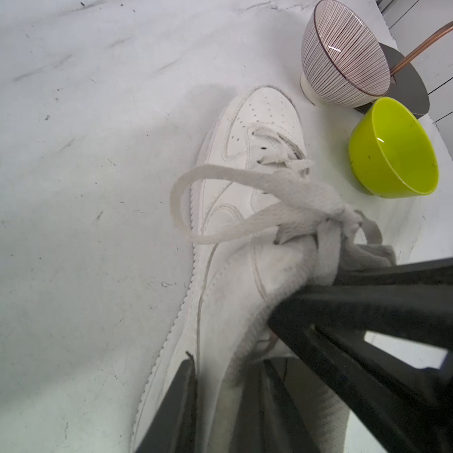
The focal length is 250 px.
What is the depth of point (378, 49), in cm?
30.1
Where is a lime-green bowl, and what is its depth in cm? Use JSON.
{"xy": [387, 164], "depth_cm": 25.7}
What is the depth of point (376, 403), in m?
0.07
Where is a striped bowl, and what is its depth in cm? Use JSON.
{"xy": [334, 30], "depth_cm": 30.3}
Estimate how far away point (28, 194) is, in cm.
15.3
